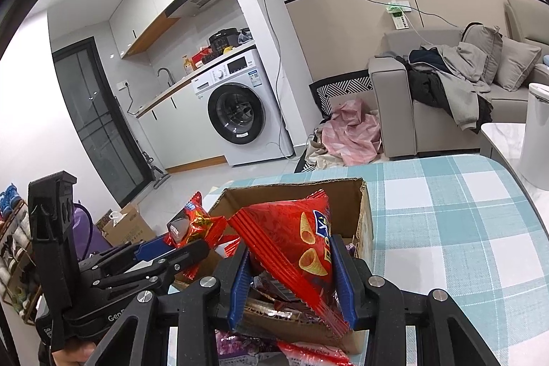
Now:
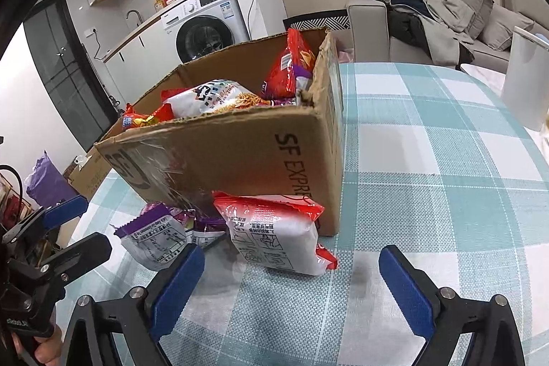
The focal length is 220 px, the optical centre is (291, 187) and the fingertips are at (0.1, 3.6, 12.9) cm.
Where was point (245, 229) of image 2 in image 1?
[300, 365]
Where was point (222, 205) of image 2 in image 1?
[283, 348]
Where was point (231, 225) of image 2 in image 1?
[290, 360]
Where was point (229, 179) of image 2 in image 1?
[287, 334]
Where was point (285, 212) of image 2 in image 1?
[327, 359]
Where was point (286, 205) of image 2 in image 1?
[328, 355]
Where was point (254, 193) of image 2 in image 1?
[304, 341]
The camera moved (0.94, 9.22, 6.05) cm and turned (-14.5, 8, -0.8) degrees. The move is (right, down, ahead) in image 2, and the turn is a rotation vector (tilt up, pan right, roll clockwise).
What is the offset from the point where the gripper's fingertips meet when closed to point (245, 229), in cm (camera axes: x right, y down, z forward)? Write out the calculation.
Same point in image 1: (300, 365)
Lens distortion: too large to triangulate
Depth ~ 11.8 cm
Right of the camera = (x - centre x) * depth / focal length = (245 - 291) * 11.8 / 220 = -2.5 cm
Down from the camera = (y - centre y) * depth / focal length = (229 - 187) * 11.8 / 220 = 2.3 cm
Offset = (right, down, depth) - fingertips = (-2.5, 2.3, 11.8) - (0.1, 3.6, 12.9) = (-2.6, -1.3, -1.1) cm
Would the fingertips close on that exact spot? maybe
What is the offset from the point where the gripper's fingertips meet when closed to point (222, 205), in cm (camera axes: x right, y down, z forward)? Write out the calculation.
Same point in image 1: (283, 348)
Lens distortion: too large to triangulate
Depth ~ 12.7 cm
Right of the camera ~ -4.2 cm
Down from the camera ~ 1.1 cm
Offset = (right, down, depth) - fingertips = (-4.2, 1.1, 12.7) - (0.1, 3.6, 12.9) = (-4.3, -2.5, -0.2) cm
Would the fingertips close on that exact spot? no
